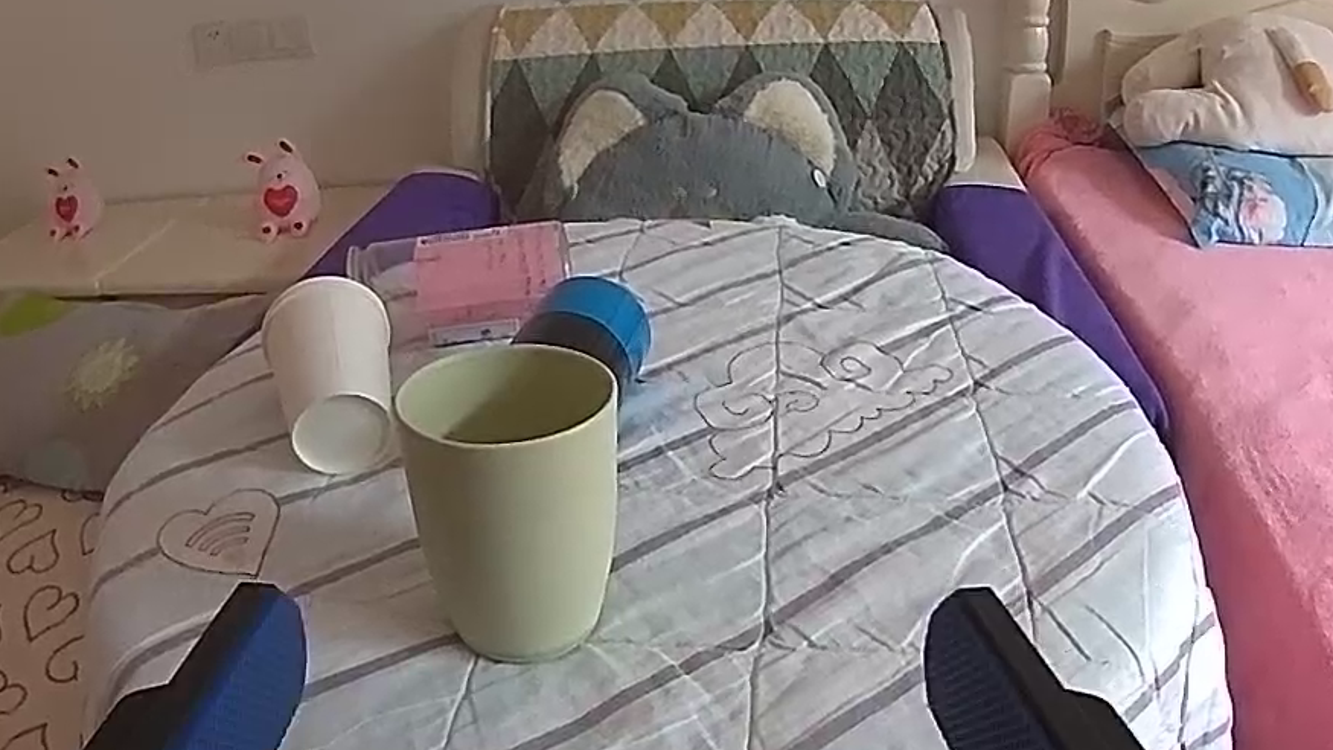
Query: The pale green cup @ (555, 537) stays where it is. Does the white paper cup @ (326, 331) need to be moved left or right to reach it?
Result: right
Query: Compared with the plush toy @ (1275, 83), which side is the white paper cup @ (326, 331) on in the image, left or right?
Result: left
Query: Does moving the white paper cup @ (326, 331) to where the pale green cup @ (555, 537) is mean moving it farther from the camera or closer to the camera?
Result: closer
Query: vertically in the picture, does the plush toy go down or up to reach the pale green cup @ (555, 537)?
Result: down
